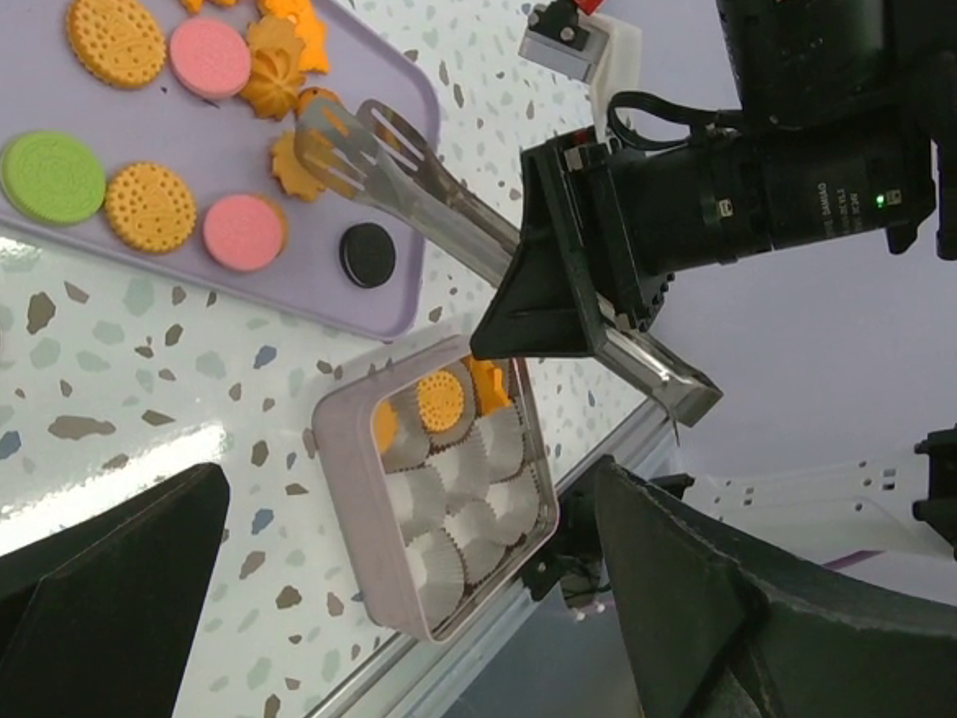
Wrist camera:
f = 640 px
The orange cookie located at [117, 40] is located 31.0cm from the end effector's fingertips.
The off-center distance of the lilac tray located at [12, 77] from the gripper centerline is 19.5cm left.
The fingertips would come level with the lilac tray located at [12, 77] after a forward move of 22.4cm.
